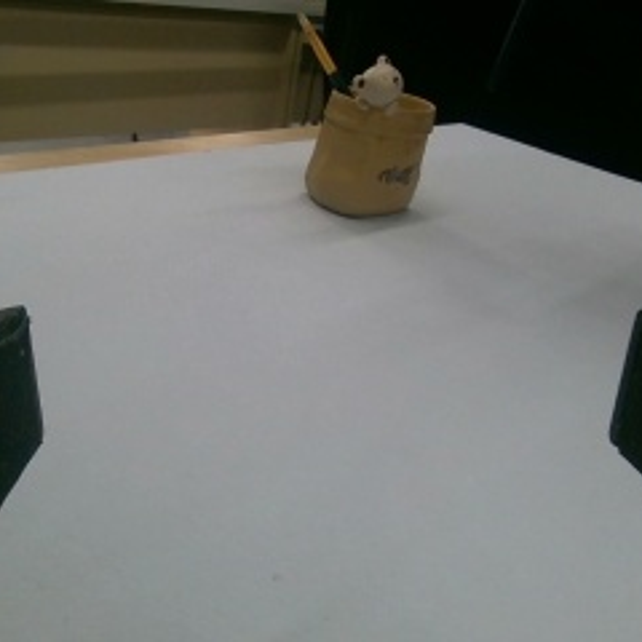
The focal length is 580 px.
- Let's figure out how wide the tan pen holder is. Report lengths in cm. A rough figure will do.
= 7
